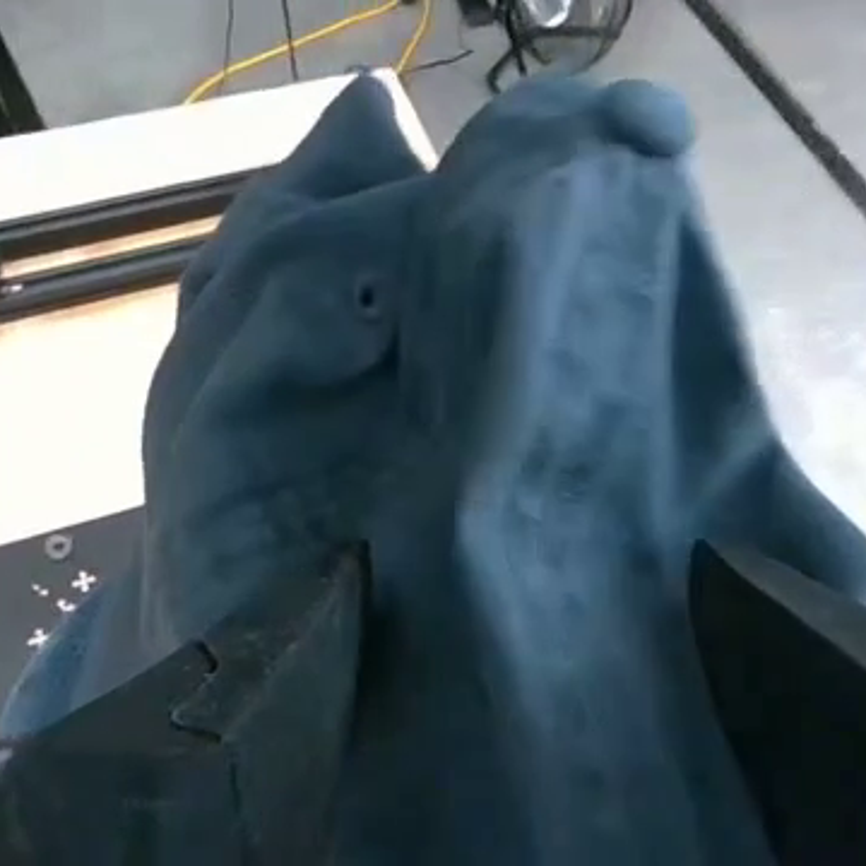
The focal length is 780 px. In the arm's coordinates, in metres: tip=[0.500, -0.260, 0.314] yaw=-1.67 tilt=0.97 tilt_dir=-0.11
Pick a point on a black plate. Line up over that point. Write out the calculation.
Black plate: at (58, 578)
Going straight down, the gripper lands at: (544, 566)
Gap right in the image ≈ -0.149 m
Gap up in the image ≈ 0.066 m
Image right, in the arm's axes = (cos(yaw), sin(yaw)) = (cos(-1.67), sin(-1.67)) = (-0.099, -0.995)
Image up, in the arm's axes = (-sin(yaw), cos(yaw)) = (0.995, -0.099)
Move = gap right × image right + gap up × image up = -0.149 × (-0.099, -0.995) + 0.066 × (0.995, -0.099) = (0.080, 0.142) m
New position = tip + move = (0.500, -0.260) + (0.080, 0.142) = (0.580, -0.118) m
Length of the move = √(0.080² + 0.142²) = 0.163 m
Lined up before the move (within 0.02 m)? 0.163 ≥ 0.02, so no
